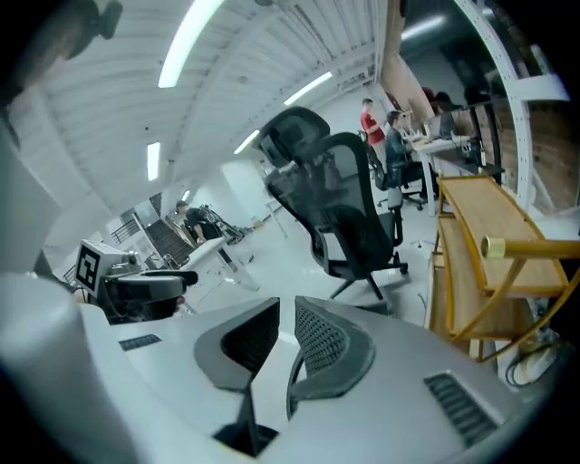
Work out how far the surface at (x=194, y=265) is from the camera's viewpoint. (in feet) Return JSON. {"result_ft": 4}
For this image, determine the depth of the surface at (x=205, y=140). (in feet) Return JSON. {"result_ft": 9}
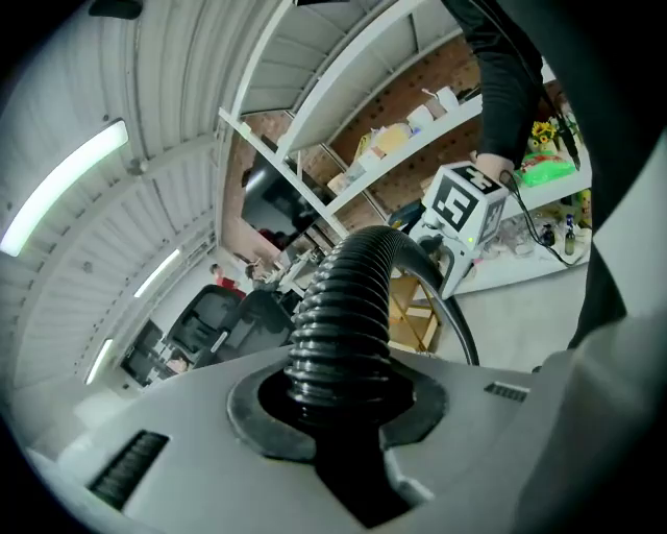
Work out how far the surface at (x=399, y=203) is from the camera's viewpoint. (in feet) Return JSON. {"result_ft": 4}
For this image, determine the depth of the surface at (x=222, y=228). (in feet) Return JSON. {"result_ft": 11}
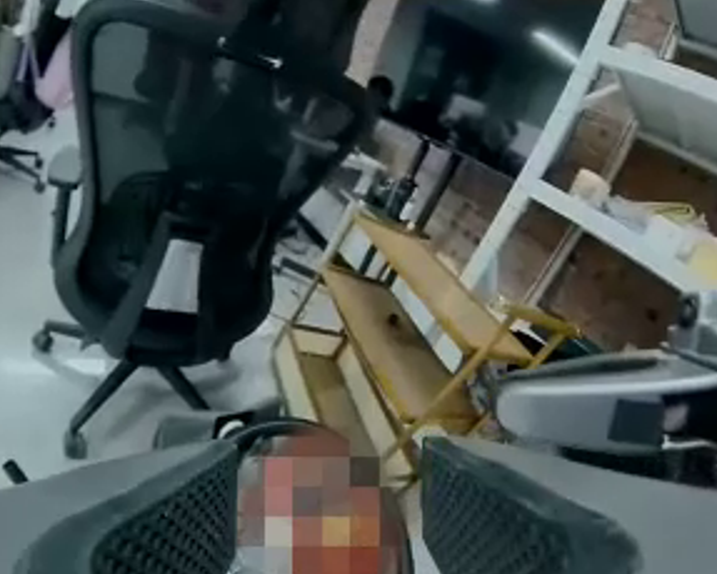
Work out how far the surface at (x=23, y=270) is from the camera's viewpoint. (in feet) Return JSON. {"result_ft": 4}
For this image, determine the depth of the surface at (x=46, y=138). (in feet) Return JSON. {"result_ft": 7}
